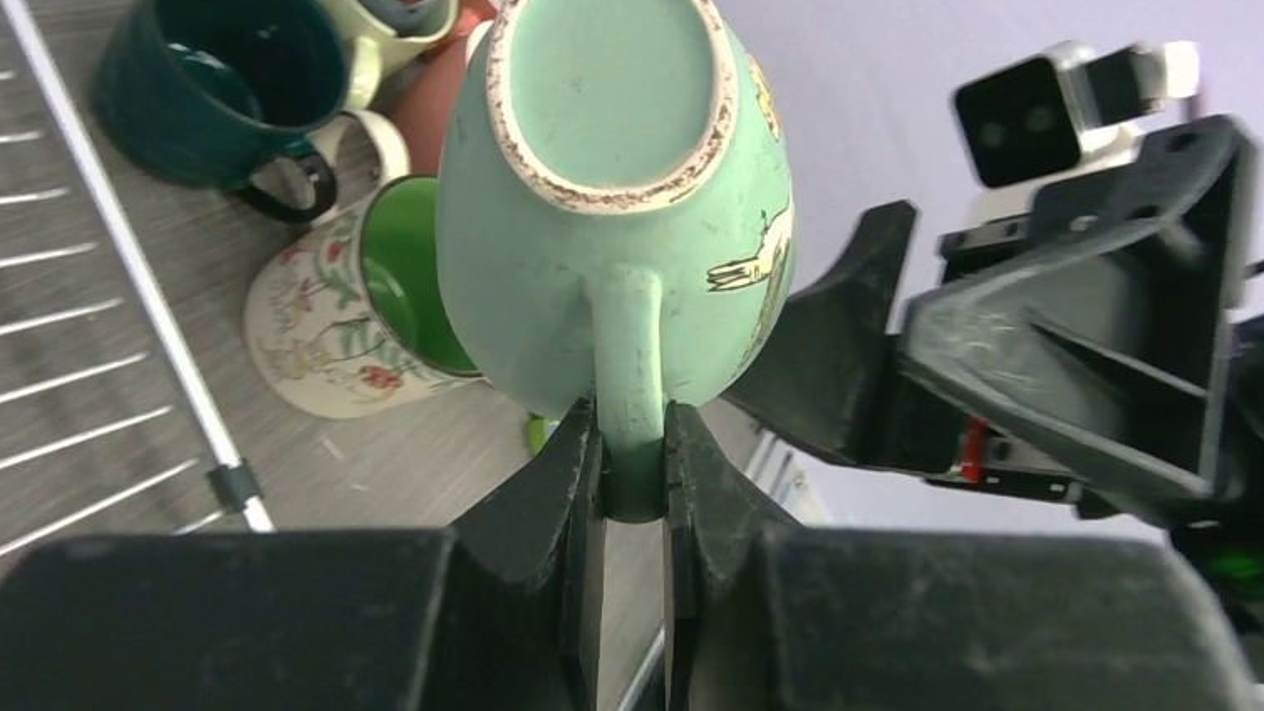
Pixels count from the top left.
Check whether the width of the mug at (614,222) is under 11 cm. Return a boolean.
true
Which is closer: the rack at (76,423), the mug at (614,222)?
the mug
